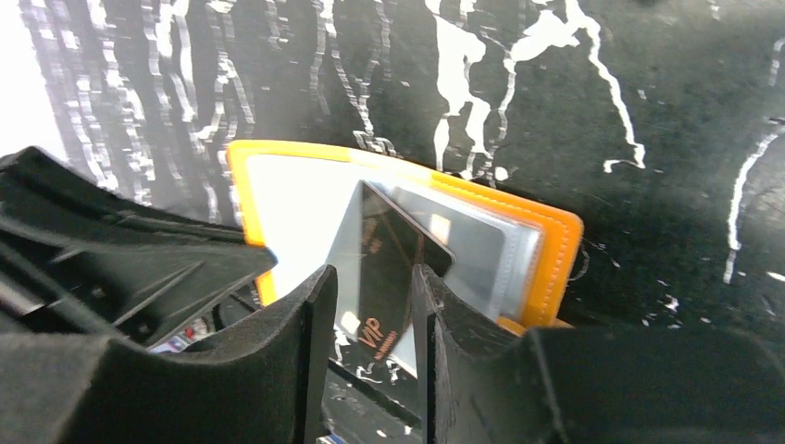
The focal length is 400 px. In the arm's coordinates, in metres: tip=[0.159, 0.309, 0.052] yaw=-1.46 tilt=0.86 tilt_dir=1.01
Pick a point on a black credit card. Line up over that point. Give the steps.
Black credit card: pixel (399, 245)
Spot straight below the gripper: (417, 250)
Offset right in the image ≈ -0.009 m
Offset up in the image ≈ 0.000 m
Image right, in the arm's axes = (cos(yaw), sin(yaw)) = (cos(-1.46), sin(-1.46)) = (0.111, -0.994)
Image up, in the arm's axes = (-sin(yaw), cos(yaw)) = (0.994, 0.111)
Move = offset right × image right + offset up × image up = -0.009 × (0.111, -0.994) + 0.000 × (0.994, 0.111) = (-0.001, 0.009) m
Goal = tip + move = (0.159, 0.309) + (-0.001, 0.009) = (0.158, 0.318) m
Distance to move = √((-0.001)² + 0.009²) = 0.009 m
Lined up before the move (within 0.02 m)? 0.009 < 0.02, so yes
